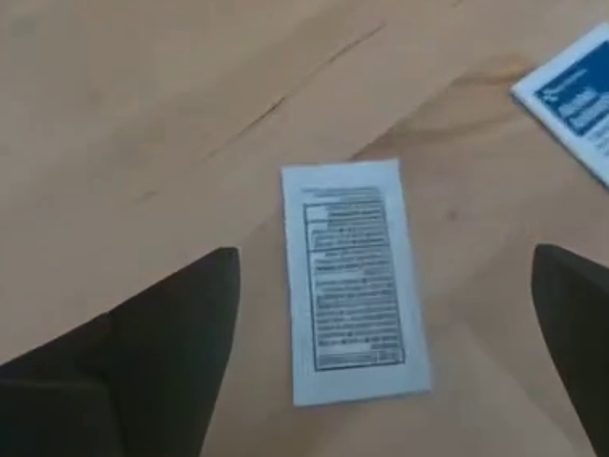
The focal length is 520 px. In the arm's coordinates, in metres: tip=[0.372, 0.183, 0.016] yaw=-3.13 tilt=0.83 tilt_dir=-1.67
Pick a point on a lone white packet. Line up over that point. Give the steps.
Lone white packet: pixel (348, 280)
Spot straight below the gripper: (370, 294)
Gap right in the image ≈ -0.006 m
Gap up in the image ≈ 0.003 m
Image right, in the arm's axes = (cos(yaw), sin(yaw)) = (cos(-3.13), sin(-3.13)) = (-1.000, -0.012)
Image up, in the arm's axes = (-sin(yaw), cos(yaw)) = (0.012, -1.000)
Move = gap right × image right + gap up × image up = -0.006 × (-1.000, -0.012) + 0.003 × (0.012, -1.000) = (0.006, -0.003) m
Goal = tip + move = (0.372, 0.183) + (0.006, -0.003) = (0.378, 0.180) m
Distance to move = √(0.006² + (-0.003)²) = 0.007 m
Already lined up (within 0.02 m)? 0.007 < 0.02, so yes
